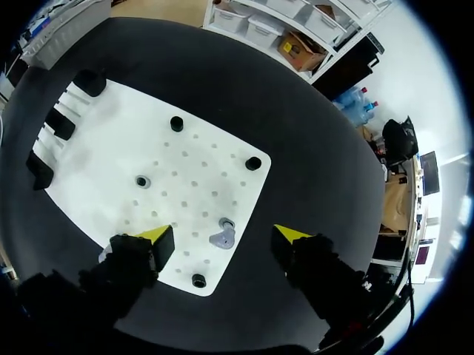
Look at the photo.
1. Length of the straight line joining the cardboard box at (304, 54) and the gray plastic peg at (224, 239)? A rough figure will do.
147 cm
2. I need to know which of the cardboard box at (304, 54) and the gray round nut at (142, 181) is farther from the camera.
The cardboard box
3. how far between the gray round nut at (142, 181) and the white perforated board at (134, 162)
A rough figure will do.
2 cm
